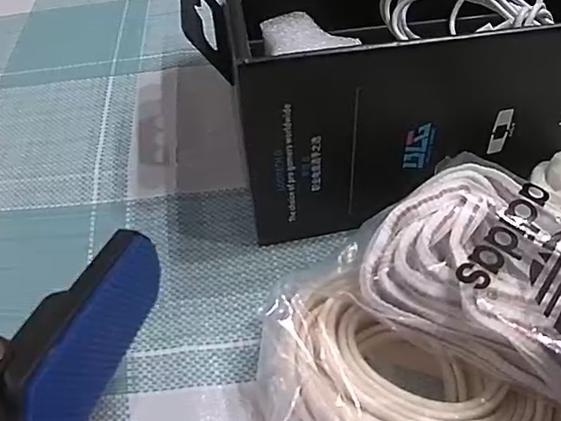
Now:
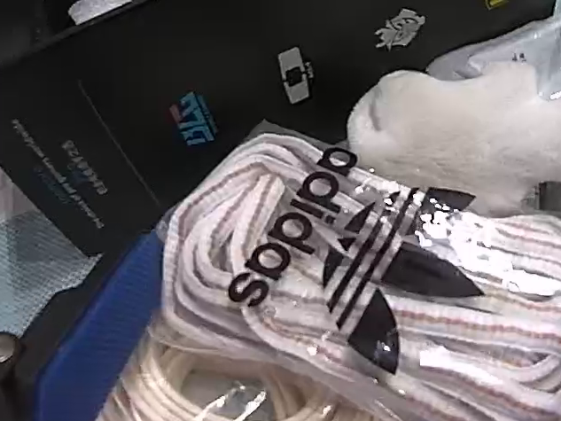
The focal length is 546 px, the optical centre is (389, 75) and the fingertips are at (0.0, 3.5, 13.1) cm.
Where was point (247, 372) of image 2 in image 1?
[421, 361]
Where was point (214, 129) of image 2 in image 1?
[426, 158]
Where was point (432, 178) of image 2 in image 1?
out of view
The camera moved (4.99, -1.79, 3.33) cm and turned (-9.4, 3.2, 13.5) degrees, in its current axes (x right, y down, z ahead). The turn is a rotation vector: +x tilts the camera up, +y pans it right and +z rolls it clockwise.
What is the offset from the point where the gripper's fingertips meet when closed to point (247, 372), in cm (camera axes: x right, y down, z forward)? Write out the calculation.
Match in image 1: (421, 361)
Lens distortion: too large to triangulate
Depth ≈ 10.3 cm
Right of the camera ≈ -3.1 cm
Down from the camera ≈ 6.4 cm
From the fingertips = (right, down, depth) - fingertips = (-3.1, 6.4, 10.3) - (0.0, 3.5, 13.1) = (-3.1, 2.9, -2.8) cm
Is that point where the fingertips would close? no
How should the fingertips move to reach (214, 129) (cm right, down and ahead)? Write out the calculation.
Match in image 1: (426, 158)
Lens distortion: small
Corrected for the turn = (426, 158) rotated by (9.4, -3.2, -13.5) degrees = (403, 61)
Disparity in x = 403 - 214 = 189 px
Pixels from centre = 403 - 389 = 14 px
Depth = (focal length * move right - pixels from centre * move ahead) / disparity = (546 * 4.99 - 14 * 3.33) / 189 = (2724.54 - 46.62) / 189 = 2677.92 / 189 = 14.2 cm
Right of the camera ≈ -4.7 cm
Down from the camera ≈ 1.5 cm
From the fingertips = (right, down, depth) - fingertips = (-4.7, 1.5, 14.2) - (0.0, 3.5, 13.1) = (-4.7, -2.0, 1.1) cm
Is that point where the fingertips would close? no
